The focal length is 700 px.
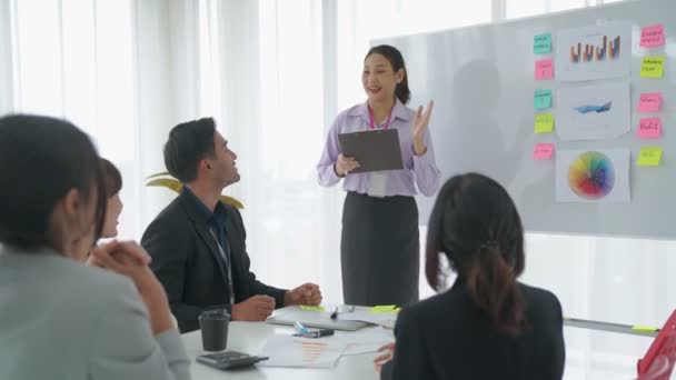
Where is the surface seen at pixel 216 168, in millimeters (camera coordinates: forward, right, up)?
(2492, -435, 78)

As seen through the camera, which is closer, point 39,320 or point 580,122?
point 39,320

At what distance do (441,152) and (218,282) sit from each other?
1.58 m

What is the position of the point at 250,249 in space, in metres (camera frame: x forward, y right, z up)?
(4.68, -0.59, -0.40)

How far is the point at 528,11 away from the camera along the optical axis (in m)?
3.46

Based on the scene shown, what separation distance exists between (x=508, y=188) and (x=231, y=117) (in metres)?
2.12

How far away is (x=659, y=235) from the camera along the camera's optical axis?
2855 millimetres

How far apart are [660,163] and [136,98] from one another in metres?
3.30

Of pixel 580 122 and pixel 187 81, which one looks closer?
pixel 580 122

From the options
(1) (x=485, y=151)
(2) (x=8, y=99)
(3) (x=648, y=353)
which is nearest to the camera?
(3) (x=648, y=353)

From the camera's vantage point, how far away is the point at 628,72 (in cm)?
292

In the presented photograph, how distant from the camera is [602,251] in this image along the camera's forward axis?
126 inches

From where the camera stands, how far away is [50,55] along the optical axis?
4.20m

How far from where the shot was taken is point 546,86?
10.3ft

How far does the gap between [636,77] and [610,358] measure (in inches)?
51.6

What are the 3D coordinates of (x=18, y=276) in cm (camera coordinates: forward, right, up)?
(99, -45, -12)

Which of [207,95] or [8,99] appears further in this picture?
[207,95]

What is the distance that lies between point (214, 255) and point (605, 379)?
206cm

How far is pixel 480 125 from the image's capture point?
336 centimetres

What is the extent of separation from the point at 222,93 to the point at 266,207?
829 mm

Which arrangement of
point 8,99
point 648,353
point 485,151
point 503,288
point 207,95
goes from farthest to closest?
point 207,95 → point 8,99 → point 485,151 → point 648,353 → point 503,288

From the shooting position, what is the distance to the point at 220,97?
473 cm

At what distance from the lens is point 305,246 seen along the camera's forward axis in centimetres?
439
